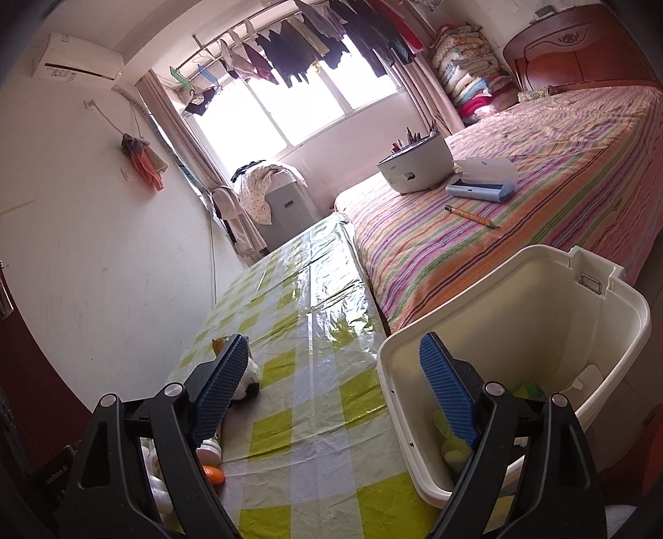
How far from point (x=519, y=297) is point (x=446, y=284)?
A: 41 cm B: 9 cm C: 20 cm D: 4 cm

B

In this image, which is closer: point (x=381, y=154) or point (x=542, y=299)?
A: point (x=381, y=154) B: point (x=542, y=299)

B

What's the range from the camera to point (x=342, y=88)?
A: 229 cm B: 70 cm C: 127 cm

A

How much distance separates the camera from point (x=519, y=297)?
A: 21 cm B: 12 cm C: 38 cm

A

